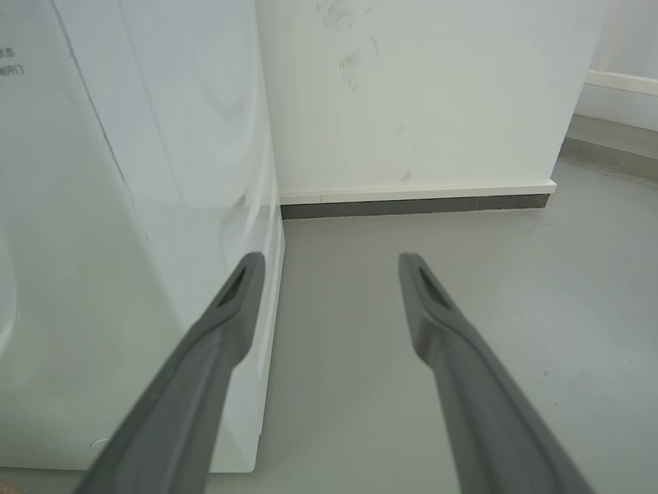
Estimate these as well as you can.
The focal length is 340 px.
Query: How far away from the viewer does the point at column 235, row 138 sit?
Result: 0.388 meters
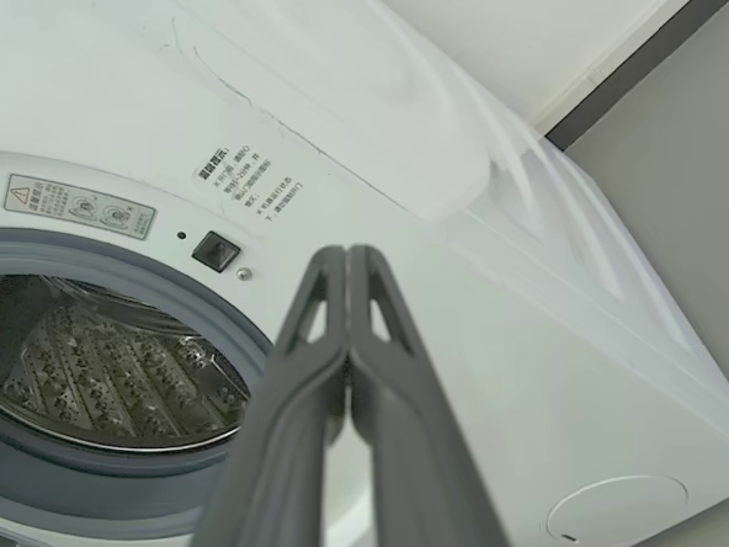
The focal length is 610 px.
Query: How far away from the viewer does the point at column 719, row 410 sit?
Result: 0.497 meters
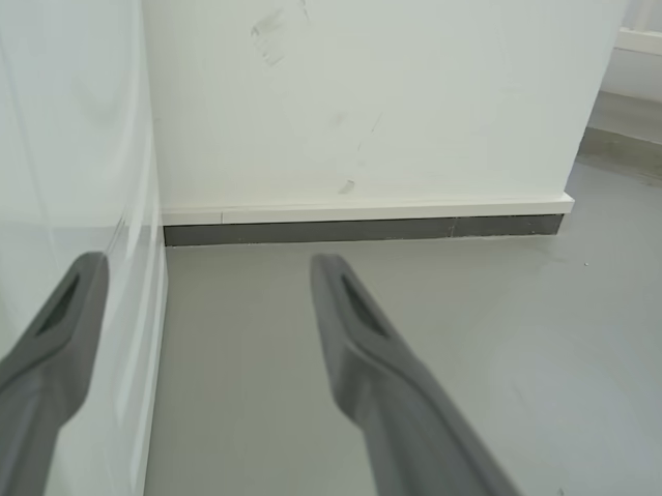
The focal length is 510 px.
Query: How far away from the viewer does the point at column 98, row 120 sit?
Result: 0.344 meters
